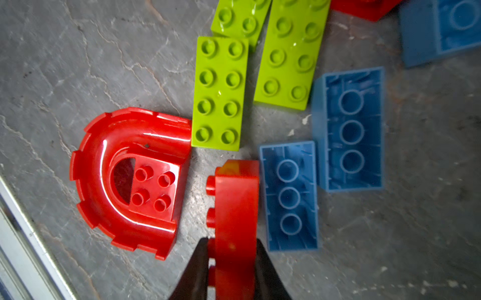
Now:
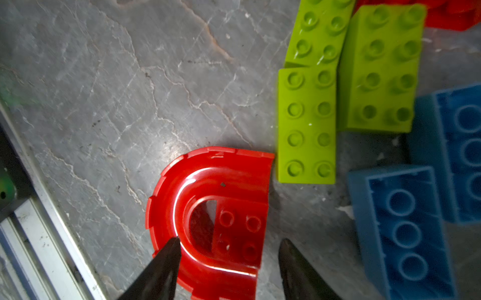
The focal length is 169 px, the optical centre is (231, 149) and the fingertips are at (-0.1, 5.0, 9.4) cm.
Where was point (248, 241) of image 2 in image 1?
[160, 196]
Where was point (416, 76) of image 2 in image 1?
[316, 58]
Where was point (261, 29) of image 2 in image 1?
out of view
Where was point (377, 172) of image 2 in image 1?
[274, 143]
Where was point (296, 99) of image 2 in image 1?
[208, 67]
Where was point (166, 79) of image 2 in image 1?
[99, 35]
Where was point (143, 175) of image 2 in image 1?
[76, 131]
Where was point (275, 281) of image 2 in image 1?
[193, 235]
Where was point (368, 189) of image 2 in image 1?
[261, 156]
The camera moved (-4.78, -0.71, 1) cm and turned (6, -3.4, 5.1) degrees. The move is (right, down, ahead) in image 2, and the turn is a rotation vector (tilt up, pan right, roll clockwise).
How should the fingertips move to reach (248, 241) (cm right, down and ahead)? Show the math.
Match in image 1: (160, 196)
Lens distortion: small
Corrected for the turn = (160, 196) rotated by (-6, 3.4, -5.1) degrees = (174, 220)
Parallax in x = 174 - 248 = -74 px
Pixels from centre = 174 - 231 = -57 px
Depth = (focal length * move right - pixels from centre * move ahead) / parallax = (169 * (-4.78) - (-57) * 1) / (-74) = (-807.82 - (-57)) / (-74) = -750.82 / (-74) = 10.1 cm
Right of the camera: about 1.0 cm
Down from the camera: about 5.2 cm
Offset = (right, down, depth) - fingertips = (1.0, 5.2, 10.1) - (-0.1, 5.0, 9.4) = (1.1, 0.2, 0.7) cm
Would the fingertips close on that exact spot? maybe
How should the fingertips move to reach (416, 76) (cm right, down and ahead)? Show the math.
Match in image 1: (316, 58)
Lens distortion: small
Corrected for the turn = (316, 58) rotated by (-6, 3.4, -5.1) degrees = (317, 70)
Parallax in x = 317 - 416 = -99 px
Pixels from centre = 317 - 231 = 86 px
Depth = (focal length * move right - pixels from centre * move ahead) / parallax = (169 * (-4.78) - 86 * 1) / (-99) = (-807.82 - 86) / (-99) = -893.82 / (-99) = 9.0 cm
Right of the camera: about 10.0 cm
Down from the camera: about -3.7 cm
Offset = (right, down, depth) - fingertips = (10.0, -3.7, 9.0) - (-0.1, 5.0, 9.4) = (10.1, -8.7, -0.4) cm
Would the fingertips close on that exact spot? no
